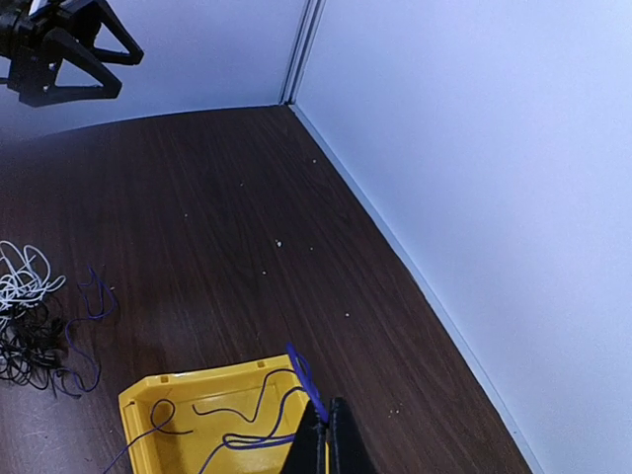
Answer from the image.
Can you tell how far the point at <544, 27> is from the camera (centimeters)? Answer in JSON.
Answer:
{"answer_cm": 27.2}
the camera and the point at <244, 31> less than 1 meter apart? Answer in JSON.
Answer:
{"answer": true}
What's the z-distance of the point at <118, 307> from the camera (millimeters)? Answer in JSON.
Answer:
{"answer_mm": 344}
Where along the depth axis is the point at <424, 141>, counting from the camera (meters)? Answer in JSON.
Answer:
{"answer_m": 0.478}
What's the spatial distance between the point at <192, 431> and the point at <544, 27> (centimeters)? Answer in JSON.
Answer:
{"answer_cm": 58.7}
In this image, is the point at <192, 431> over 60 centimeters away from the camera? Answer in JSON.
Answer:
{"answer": false}
